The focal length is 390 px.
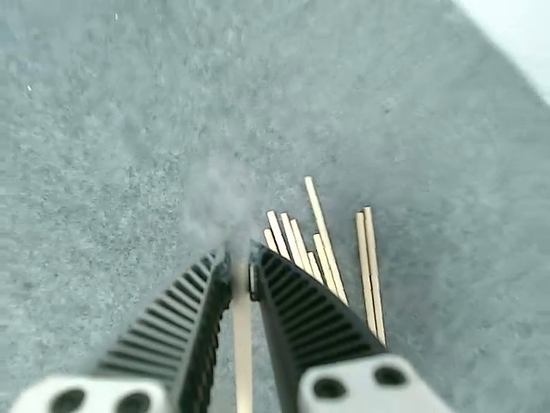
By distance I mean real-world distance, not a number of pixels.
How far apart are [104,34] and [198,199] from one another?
0.136 m

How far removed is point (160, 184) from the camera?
0.294 m

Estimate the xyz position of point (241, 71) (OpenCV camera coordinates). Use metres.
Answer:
(-0.019, -0.099, 0.296)

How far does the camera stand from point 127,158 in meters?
0.291

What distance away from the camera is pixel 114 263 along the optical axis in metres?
0.281

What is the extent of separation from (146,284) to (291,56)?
0.661 ft

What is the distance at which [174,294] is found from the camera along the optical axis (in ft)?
0.336

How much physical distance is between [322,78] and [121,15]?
15.4cm

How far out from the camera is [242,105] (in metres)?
0.299

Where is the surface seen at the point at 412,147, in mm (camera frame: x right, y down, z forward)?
(117, -44, 313)

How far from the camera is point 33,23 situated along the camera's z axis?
10.94 inches

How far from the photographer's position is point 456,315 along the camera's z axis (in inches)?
12.16

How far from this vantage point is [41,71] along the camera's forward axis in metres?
0.281

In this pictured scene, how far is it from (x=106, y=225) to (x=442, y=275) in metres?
0.260

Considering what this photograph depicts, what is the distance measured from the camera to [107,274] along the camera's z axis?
27.9 centimetres

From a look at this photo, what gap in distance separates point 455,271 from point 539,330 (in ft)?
0.263

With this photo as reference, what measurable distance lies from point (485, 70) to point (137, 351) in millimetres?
327

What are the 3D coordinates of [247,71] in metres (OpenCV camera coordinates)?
(-0.014, -0.099, 0.297)
